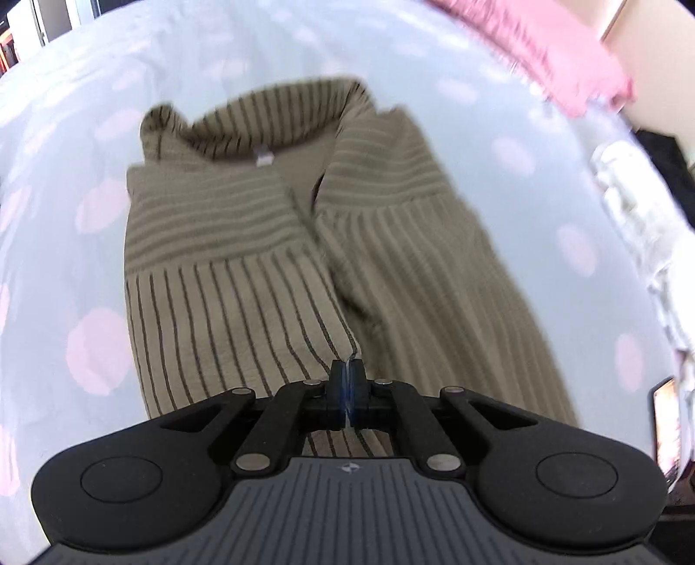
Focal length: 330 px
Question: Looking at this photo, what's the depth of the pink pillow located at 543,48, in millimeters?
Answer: About 479 millimeters.

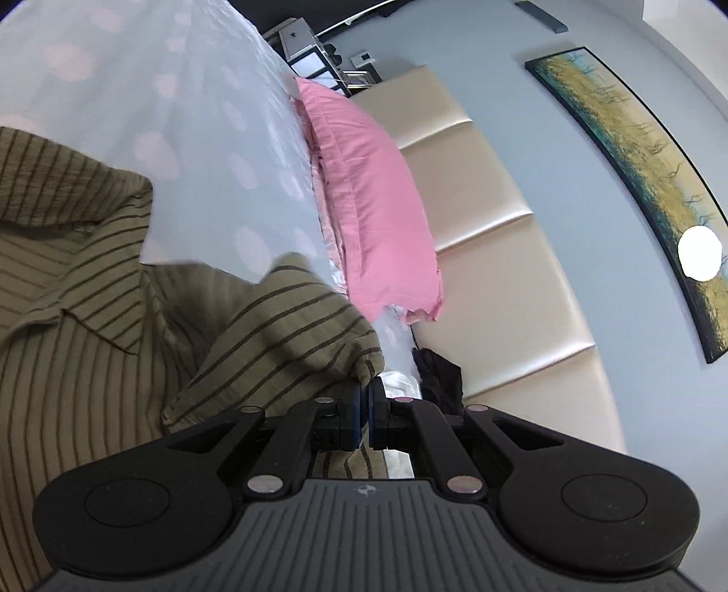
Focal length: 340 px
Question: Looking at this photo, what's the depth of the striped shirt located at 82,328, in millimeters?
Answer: About 158 millimeters.

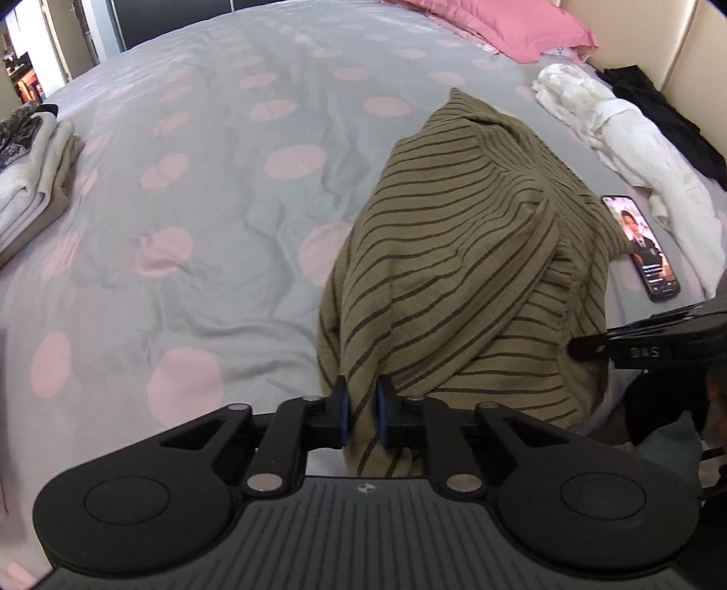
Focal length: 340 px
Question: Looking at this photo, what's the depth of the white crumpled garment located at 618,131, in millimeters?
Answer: About 378 millimeters.

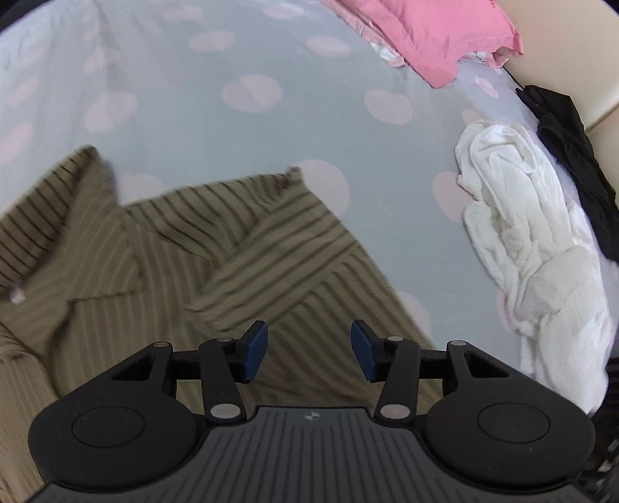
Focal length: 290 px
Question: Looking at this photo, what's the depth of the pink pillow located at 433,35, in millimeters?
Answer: About 373 millimeters.

